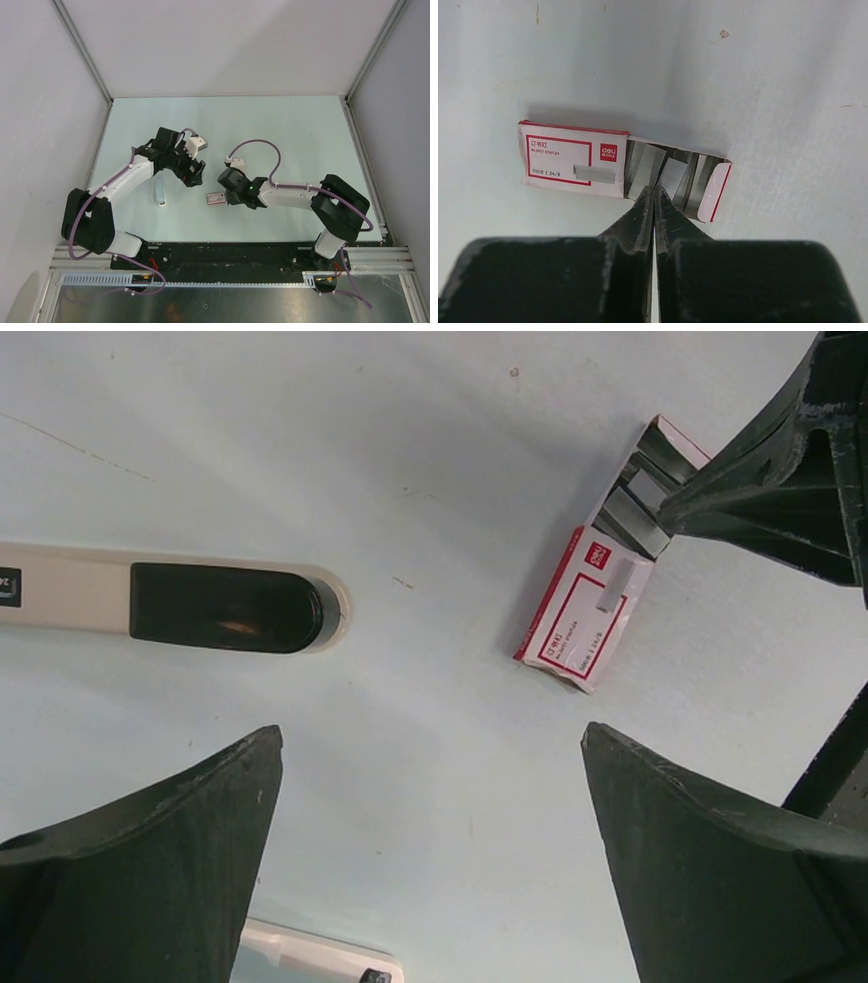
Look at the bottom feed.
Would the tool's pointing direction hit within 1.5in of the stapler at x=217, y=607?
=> No.
